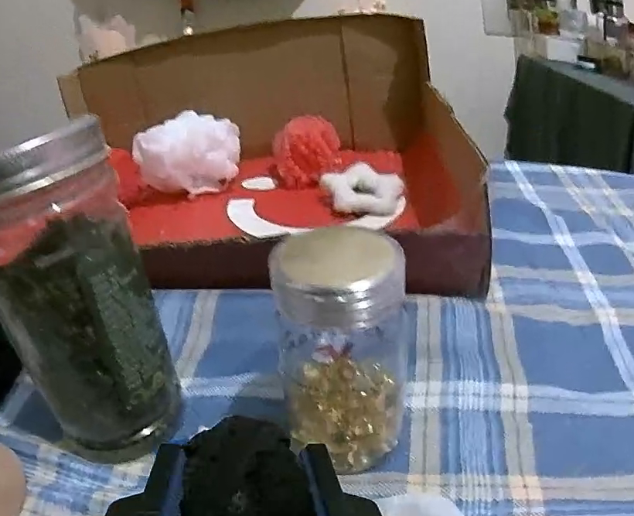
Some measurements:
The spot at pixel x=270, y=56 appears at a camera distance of 43.6 cm.
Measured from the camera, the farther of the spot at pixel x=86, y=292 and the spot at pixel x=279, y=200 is the spot at pixel x=279, y=200.
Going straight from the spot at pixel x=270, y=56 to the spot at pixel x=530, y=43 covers 105.4 cm.
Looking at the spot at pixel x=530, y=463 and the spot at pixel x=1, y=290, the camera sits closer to the spot at pixel x=1, y=290.
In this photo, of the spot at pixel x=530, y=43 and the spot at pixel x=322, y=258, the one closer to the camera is the spot at pixel x=322, y=258.
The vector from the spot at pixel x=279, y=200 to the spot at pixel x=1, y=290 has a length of 26.7 cm.
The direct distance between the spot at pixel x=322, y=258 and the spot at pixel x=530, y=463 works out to 10.7 cm.
